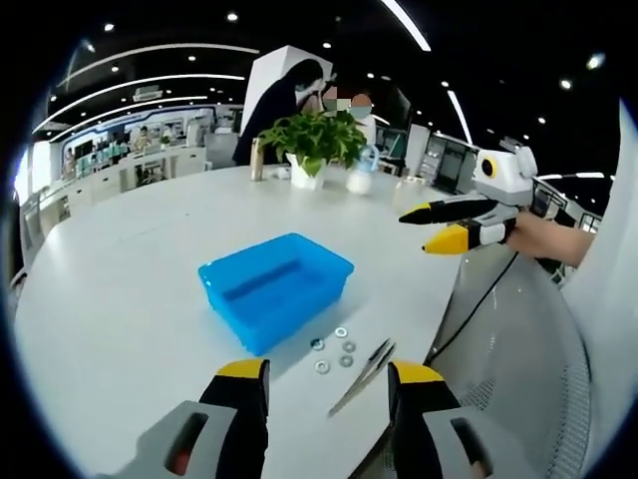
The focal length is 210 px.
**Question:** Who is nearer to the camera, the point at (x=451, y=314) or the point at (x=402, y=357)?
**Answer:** the point at (x=402, y=357)

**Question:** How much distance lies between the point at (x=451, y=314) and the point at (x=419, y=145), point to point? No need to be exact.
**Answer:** 515 cm

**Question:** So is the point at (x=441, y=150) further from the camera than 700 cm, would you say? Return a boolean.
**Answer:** false

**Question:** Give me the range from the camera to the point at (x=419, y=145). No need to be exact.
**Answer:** 418 cm

